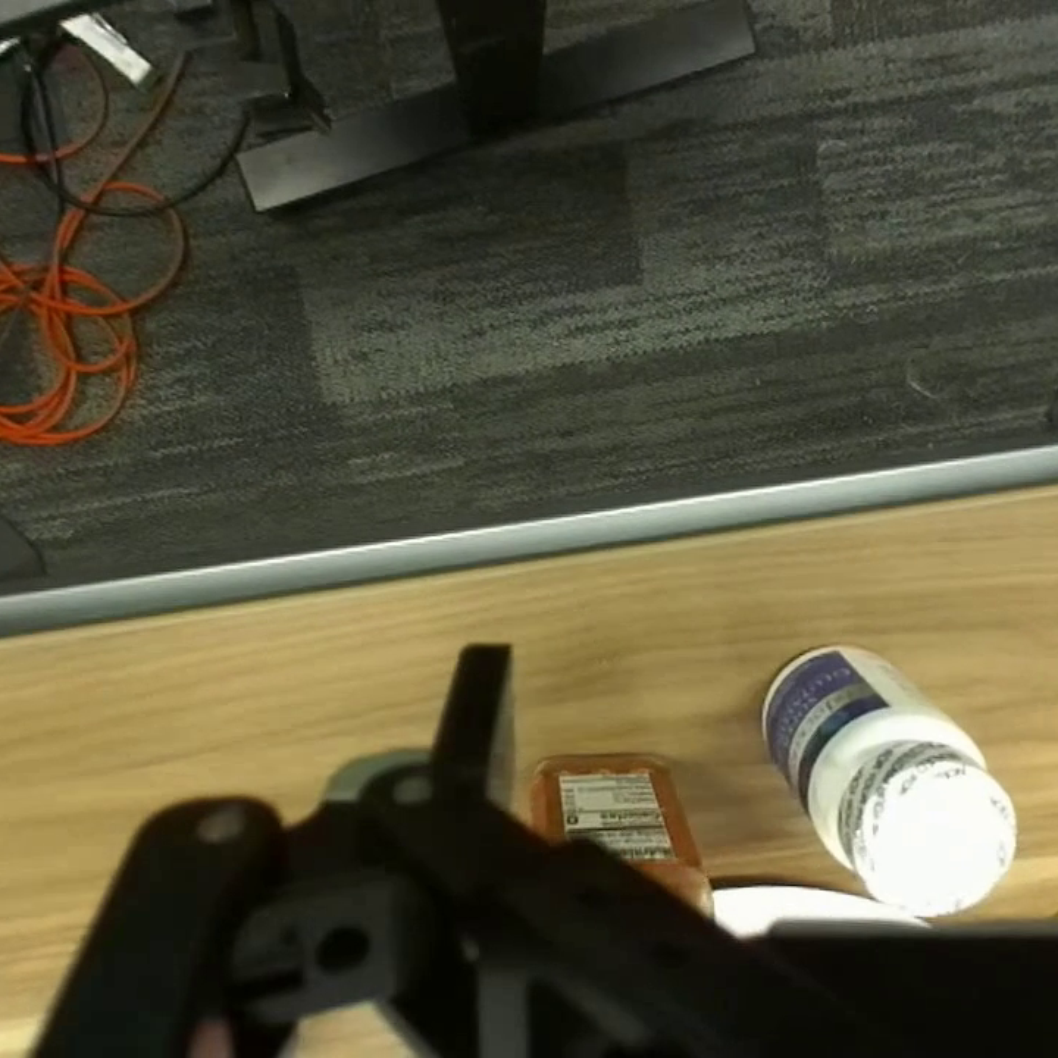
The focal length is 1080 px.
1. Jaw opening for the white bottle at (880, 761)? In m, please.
~0.043 m.
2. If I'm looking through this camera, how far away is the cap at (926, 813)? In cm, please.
~25.1 cm.
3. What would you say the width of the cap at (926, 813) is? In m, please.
~0.041 m.
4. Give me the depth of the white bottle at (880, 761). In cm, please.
~25.7 cm.
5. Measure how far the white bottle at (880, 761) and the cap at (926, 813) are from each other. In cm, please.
~1.5 cm.
